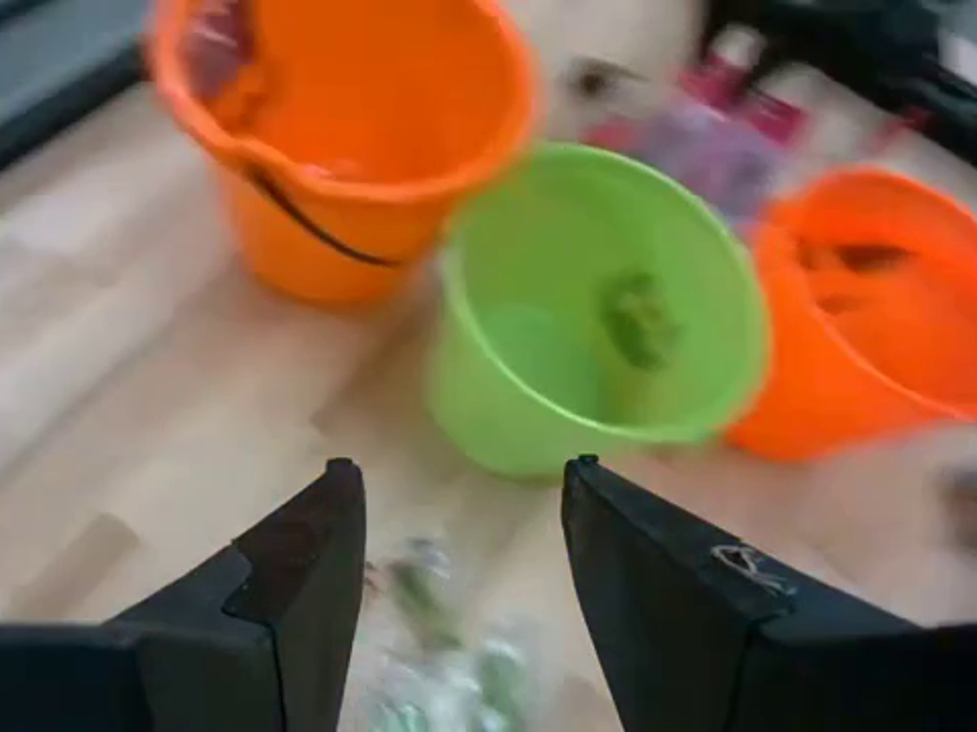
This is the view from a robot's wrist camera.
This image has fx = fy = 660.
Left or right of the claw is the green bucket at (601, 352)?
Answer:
right
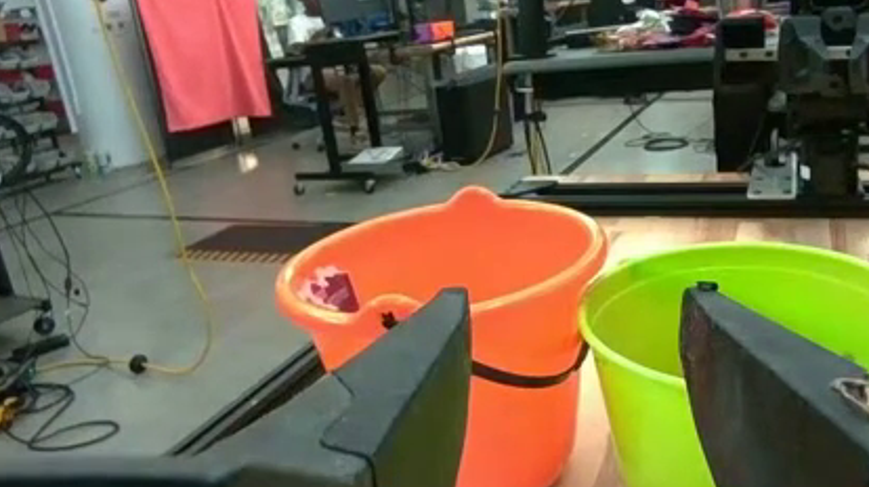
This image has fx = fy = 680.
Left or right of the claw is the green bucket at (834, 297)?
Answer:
right
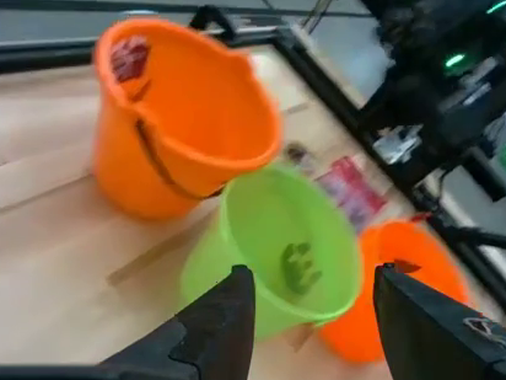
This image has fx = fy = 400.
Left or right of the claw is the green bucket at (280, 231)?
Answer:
left
